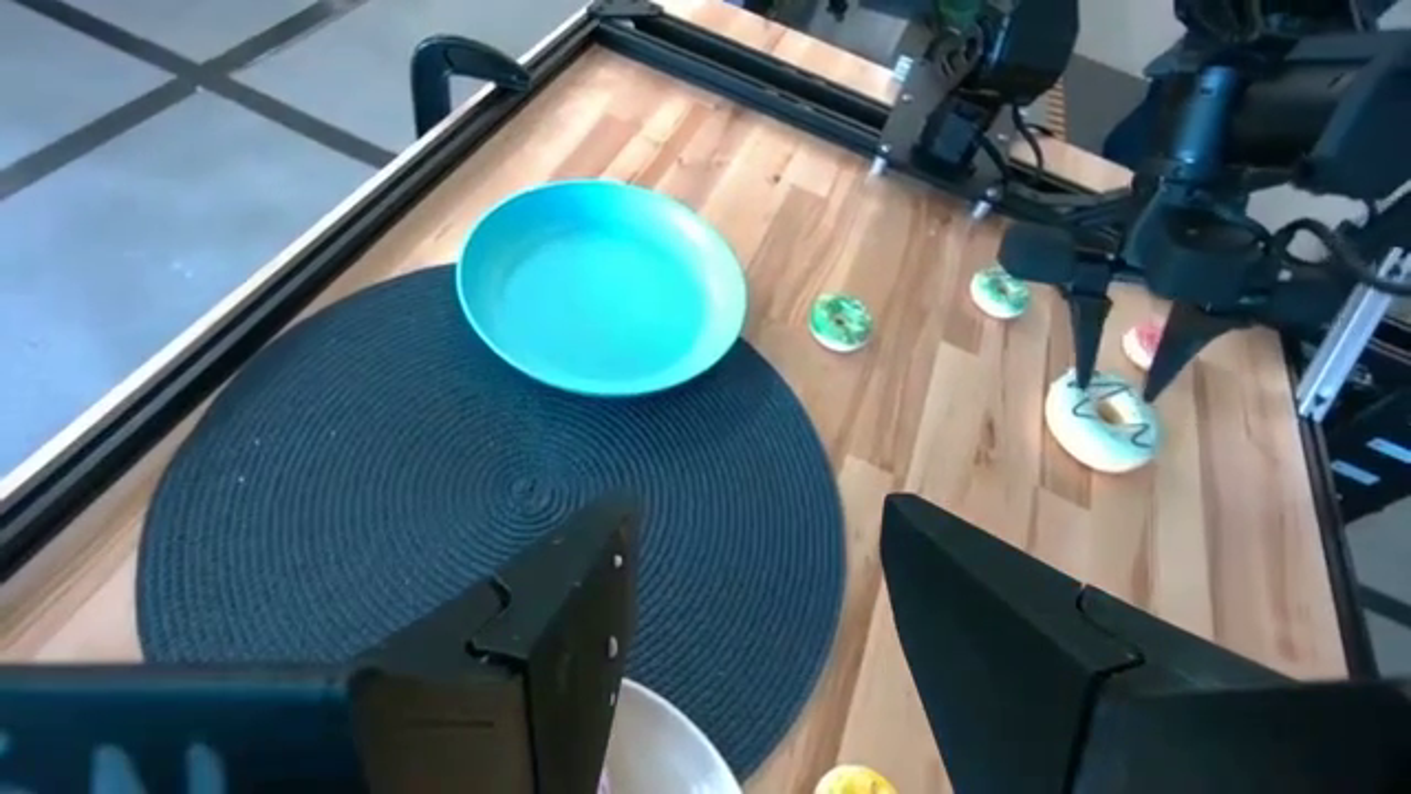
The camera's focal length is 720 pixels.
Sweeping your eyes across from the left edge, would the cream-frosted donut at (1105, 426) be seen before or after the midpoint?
After.

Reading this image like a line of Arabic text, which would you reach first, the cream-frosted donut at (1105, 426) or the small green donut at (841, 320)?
The cream-frosted donut.

